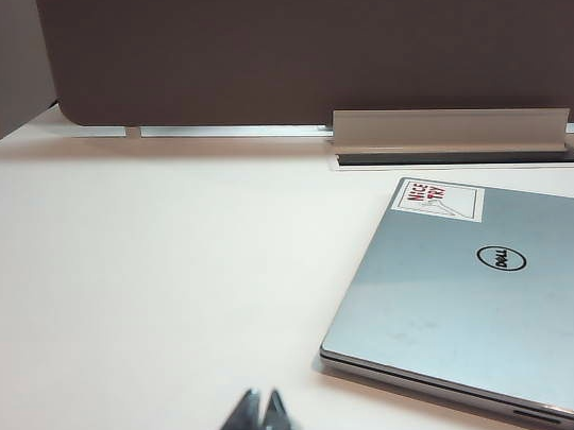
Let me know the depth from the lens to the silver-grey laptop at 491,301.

The silver-grey laptop at 491,301 sits about 14.3 in away.

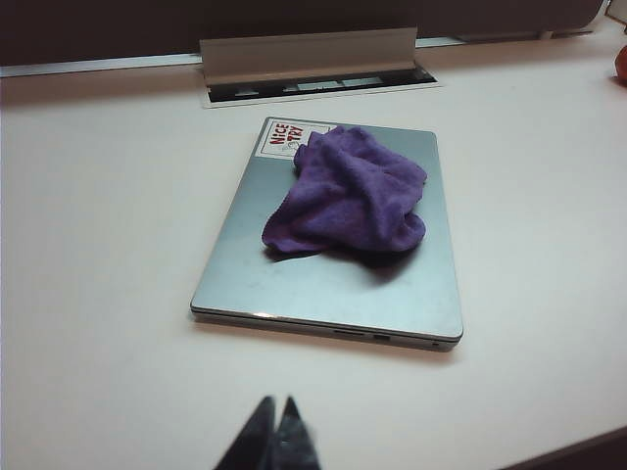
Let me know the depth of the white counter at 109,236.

The white counter at 109,236 sits about 17.9 in away.

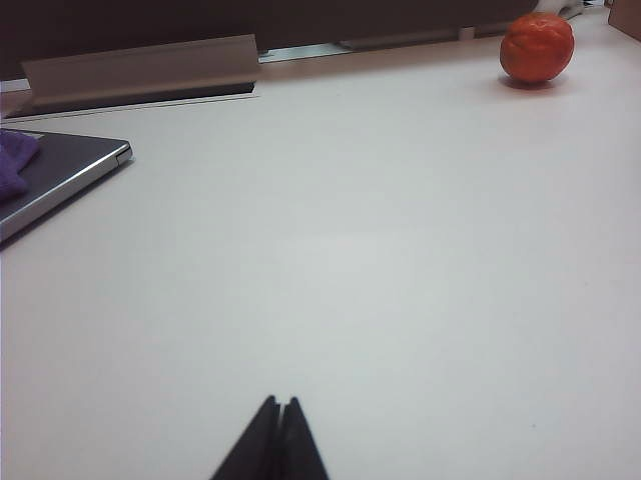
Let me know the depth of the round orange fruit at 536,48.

The round orange fruit at 536,48 sits about 20.5 in away.

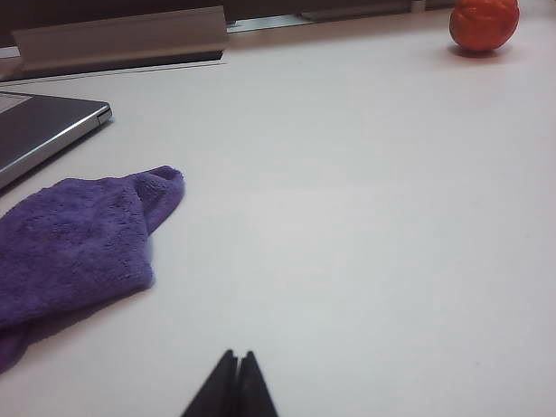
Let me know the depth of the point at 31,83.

The point at 31,83 sits about 25.9 in away.

